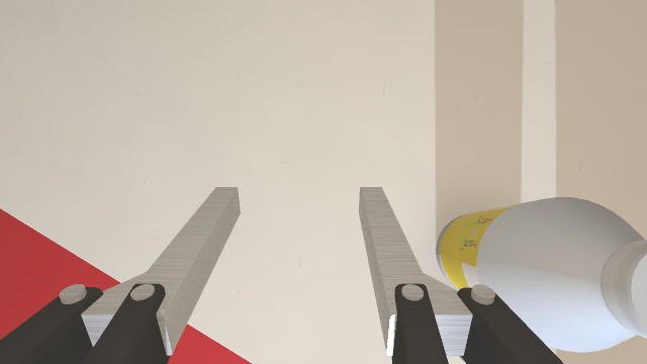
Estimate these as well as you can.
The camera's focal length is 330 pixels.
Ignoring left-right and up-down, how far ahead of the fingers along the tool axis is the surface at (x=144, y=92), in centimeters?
About 23.9 centimeters along the axis.
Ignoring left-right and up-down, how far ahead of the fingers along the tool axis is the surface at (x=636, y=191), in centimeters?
About 12.6 centimeters along the axis.
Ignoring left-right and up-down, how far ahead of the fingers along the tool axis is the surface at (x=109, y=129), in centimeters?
About 22.3 centimeters along the axis.
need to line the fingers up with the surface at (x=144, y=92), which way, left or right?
The surface at (x=144, y=92)? left.
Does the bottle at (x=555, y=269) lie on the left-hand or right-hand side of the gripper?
Right, judging by the image.
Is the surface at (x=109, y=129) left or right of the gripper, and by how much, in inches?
About 8.4 inches to the left.
